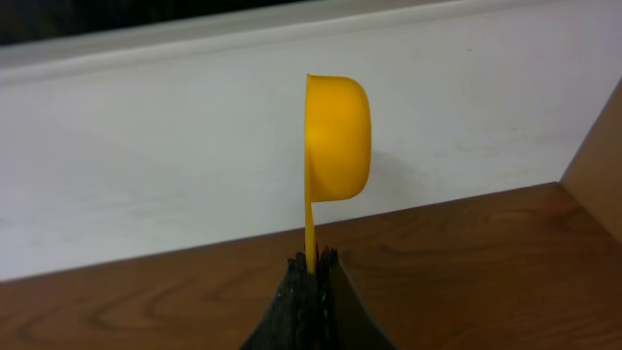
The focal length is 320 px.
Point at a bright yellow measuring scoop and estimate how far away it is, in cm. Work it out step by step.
Location: (337, 122)
Edge pixels: (305, 173), (368, 174)
Apparent size = √((368 − 305)² + (174 − 173)²) = 63 px
Physical size ≈ 2.3 cm
Distance from the camera = focal length × physical size ÷ apparent size = 320 × 2.3 ÷ 63 = 11.7 cm
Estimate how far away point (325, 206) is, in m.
0.574
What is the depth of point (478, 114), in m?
0.486
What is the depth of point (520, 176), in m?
0.602
